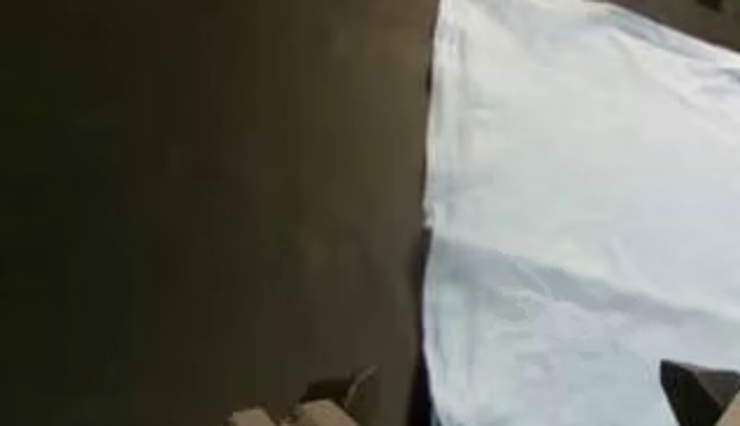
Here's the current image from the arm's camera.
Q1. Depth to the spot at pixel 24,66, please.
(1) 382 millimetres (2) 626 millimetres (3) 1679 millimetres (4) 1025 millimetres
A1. (1)

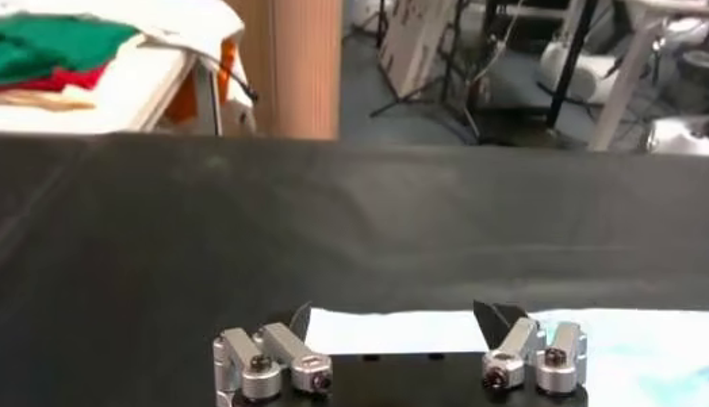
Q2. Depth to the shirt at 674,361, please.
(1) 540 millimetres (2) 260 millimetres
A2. (2)

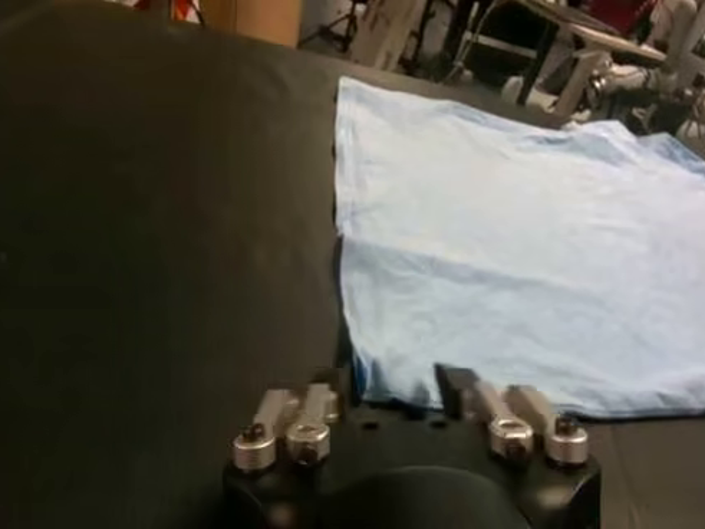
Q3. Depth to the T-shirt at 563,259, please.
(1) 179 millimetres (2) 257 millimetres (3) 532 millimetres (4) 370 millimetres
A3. (4)

